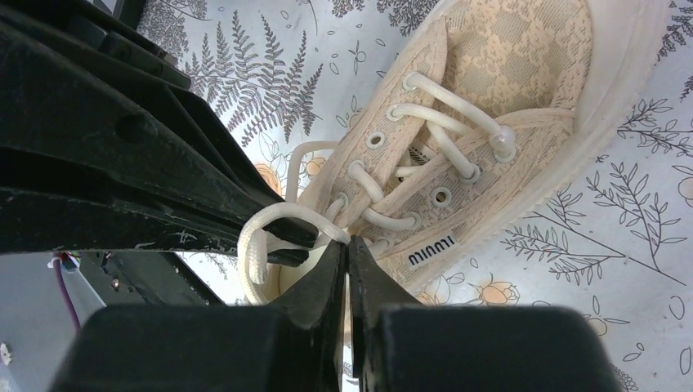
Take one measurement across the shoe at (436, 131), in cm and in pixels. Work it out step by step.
True size ≈ 8.8 cm
Edge pixels: (383, 79), (522, 214)
Size in the image = √((522 − 383)² + (214 − 79)²) = 194 px
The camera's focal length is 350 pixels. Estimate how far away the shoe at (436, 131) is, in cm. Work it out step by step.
Distance from the camera = focal length × true size ÷ size in the image = 350 × 8.8 ÷ 194 = 15.9 cm
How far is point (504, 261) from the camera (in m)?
0.195
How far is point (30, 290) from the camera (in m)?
0.530
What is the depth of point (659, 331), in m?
0.164
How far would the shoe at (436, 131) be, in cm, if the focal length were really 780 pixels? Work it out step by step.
Distance from the camera = focal length × true size ÷ size in the image = 780 × 8.8 ÷ 194 = 35.4 cm
